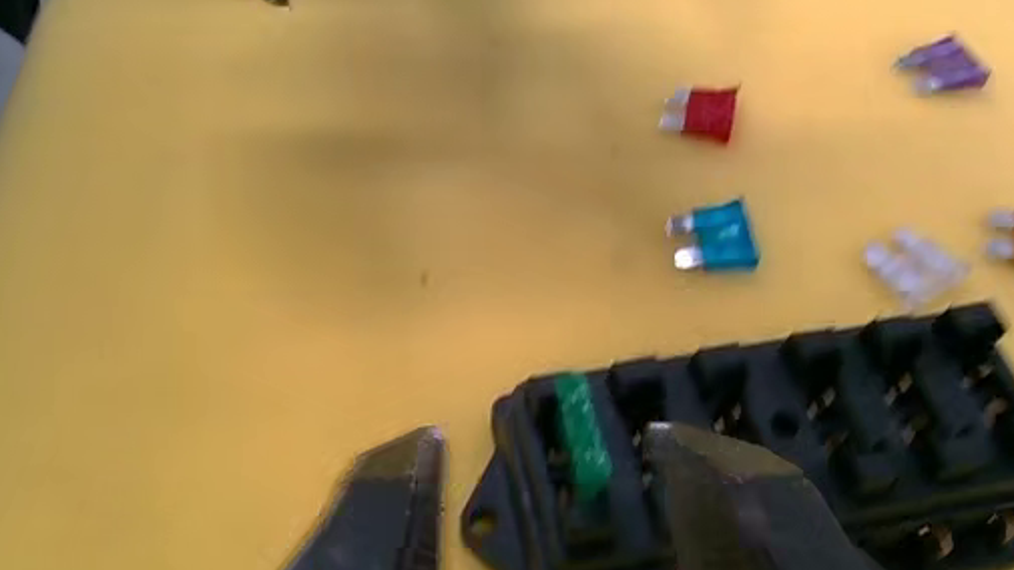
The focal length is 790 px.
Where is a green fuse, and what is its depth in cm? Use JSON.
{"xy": [581, 436], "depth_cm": 13.0}
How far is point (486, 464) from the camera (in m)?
0.17
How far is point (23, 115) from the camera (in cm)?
22.0
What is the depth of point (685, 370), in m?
0.15
